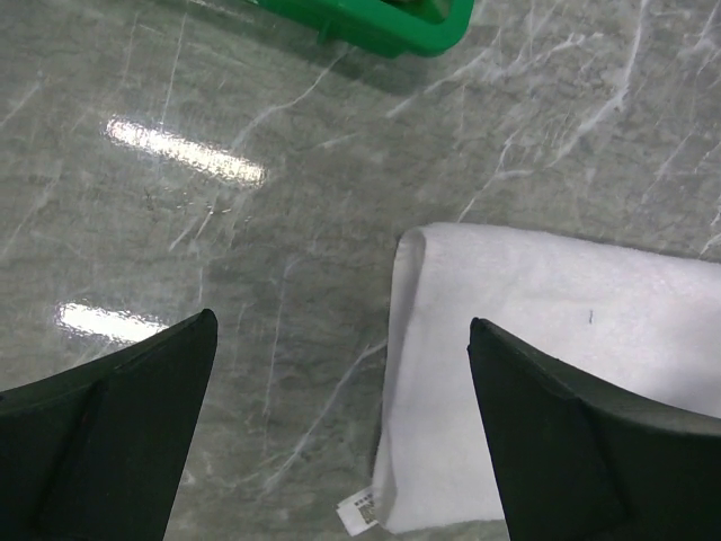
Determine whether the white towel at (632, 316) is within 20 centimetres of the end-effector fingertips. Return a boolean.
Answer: false
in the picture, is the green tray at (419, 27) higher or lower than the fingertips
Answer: Higher.
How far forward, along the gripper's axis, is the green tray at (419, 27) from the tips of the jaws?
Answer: Approximately 5.4 inches.
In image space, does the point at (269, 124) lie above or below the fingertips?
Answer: Above.
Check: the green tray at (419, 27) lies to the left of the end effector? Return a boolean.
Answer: false
